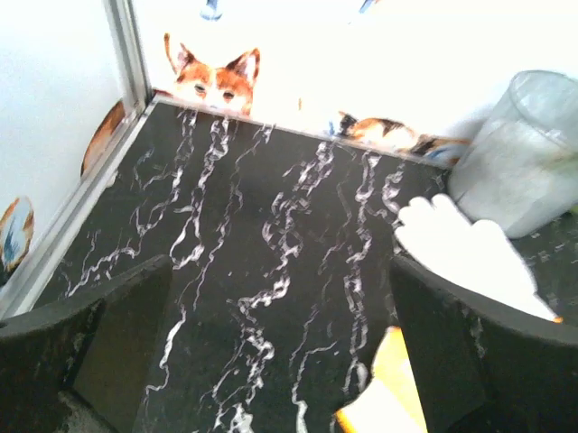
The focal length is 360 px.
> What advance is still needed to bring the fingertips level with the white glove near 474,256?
17.8 cm
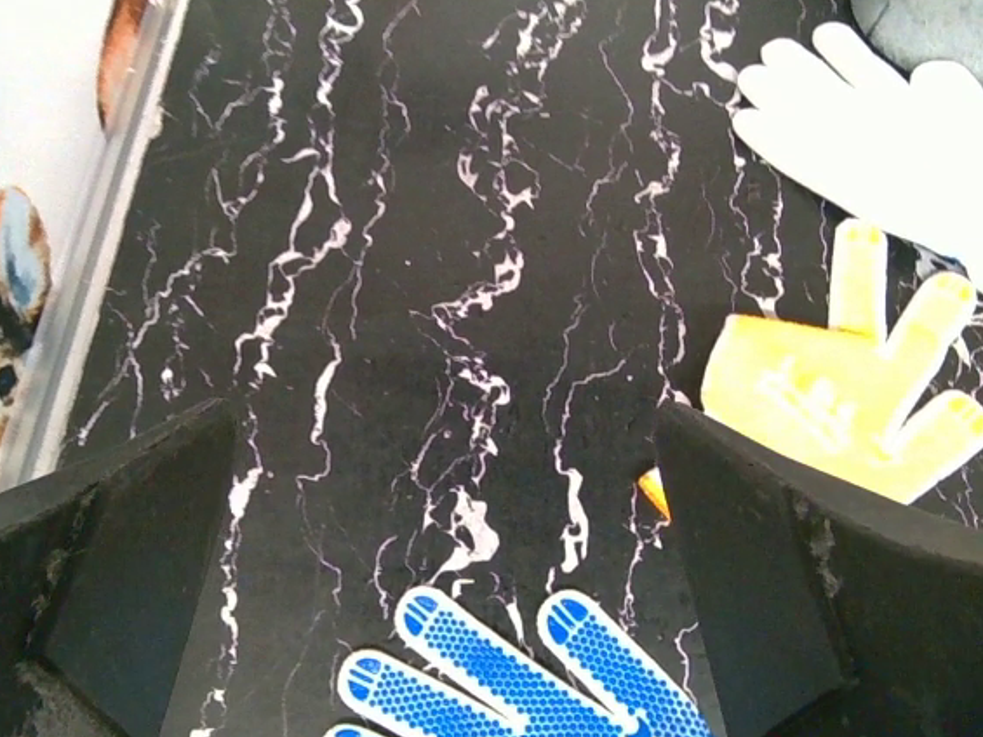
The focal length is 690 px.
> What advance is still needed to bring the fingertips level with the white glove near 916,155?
26.3 cm
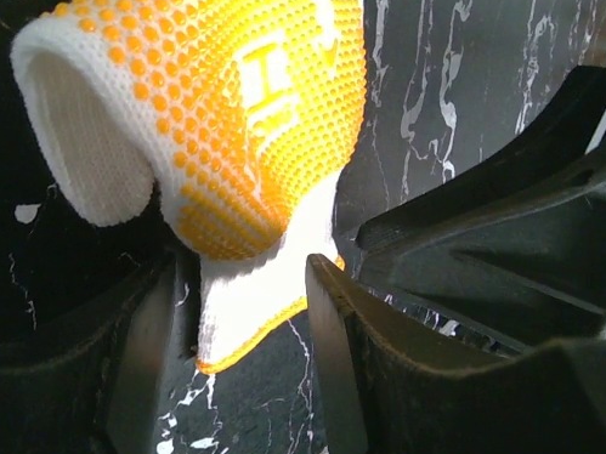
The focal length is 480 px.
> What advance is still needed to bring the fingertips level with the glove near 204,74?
1.2 cm
